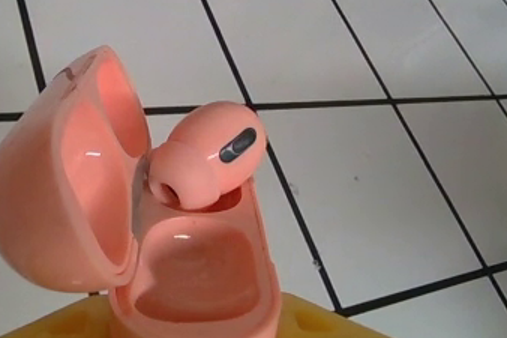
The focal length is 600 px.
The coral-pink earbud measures 1.4 centimeters across.
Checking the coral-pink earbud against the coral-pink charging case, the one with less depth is the coral-pink charging case.
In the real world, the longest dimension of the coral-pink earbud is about 2.1 centimeters.
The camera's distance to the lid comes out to 6.3 centimeters.
